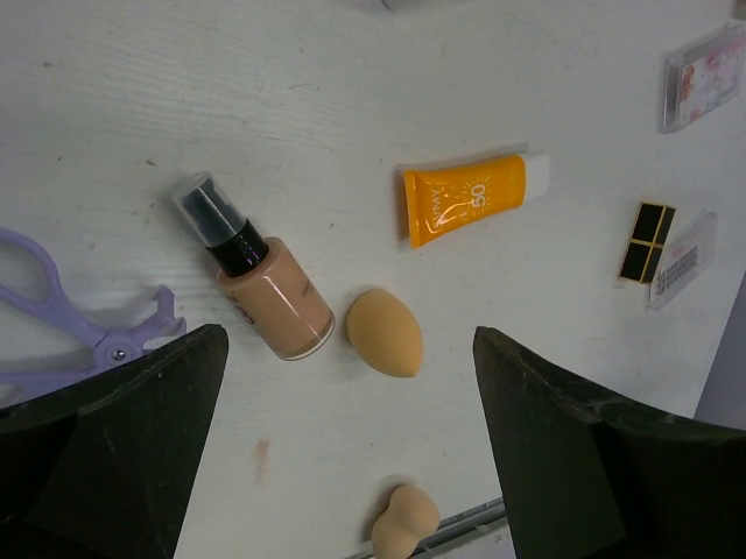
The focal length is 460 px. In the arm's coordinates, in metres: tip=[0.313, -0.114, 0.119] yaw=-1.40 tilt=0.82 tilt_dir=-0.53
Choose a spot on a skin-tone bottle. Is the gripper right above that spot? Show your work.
Skin-tone bottle: at (262, 297)
Going straight down, the gripper lands at: (267, 286)
Error right in the image ≈ -0.002 m
Error up in the image ≈ -0.005 m
Image right, in the arm's axes = (cos(yaw), sin(yaw)) = (cos(-1.40), sin(-1.40)) = (0.170, -0.985)
Image up, in the arm's axes = (-sin(yaw), cos(yaw)) = (0.985, 0.170)
Move = error right × image right + error up × image up = -0.002 × (0.170, -0.985) + (-0.005) × (0.985, 0.170) = (-0.005, 0.001) m
Target = tip + move = (0.313, -0.114) + (-0.005, 0.001) = (0.308, -0.113) m
Distance to move = √((-0.005)² + 0.001²) = 0.005 m
Lined up (within 0.02 m)? 0.005 < 0.02, so yes
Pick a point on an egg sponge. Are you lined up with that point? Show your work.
Egg sponge: at (384, 332)
Going straight down, the gripper lands at: (267, 286)
Error right in the image ≈ 0.069 m
Error up in the image ≈ -0.040 m
Image right, in the arm's axes = (cos(yaw), sin(yaw)) = (cos(-1.40), sin(-1.40)) = (0.170, -0.985)
Image up, in the arm's axes = (-sin(yaw), cos(yaw)) = (0.985, 0.170)
Move = error right × image right + error up × image up = 0.069 × (0.170, -0.985) + (-0.040) × (0.985, 0.170) = (-0.028, -0.075) m
Target = tip + move = (0.313, -0.114) + (-0.028, -0.075) = (0.285, -0.189) m
Distance to move = √((-0.028)² + (-0.075)²) = 0.080 m
Lined up (within 0.02 m)? 0.080 ≥ 0.02, so no
